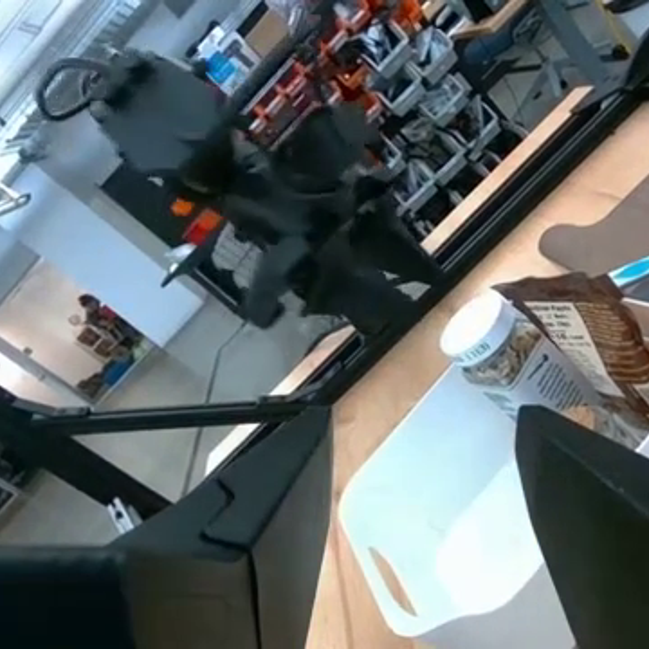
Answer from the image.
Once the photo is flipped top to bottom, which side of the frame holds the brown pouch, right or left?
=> right
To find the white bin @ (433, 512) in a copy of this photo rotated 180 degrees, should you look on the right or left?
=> left
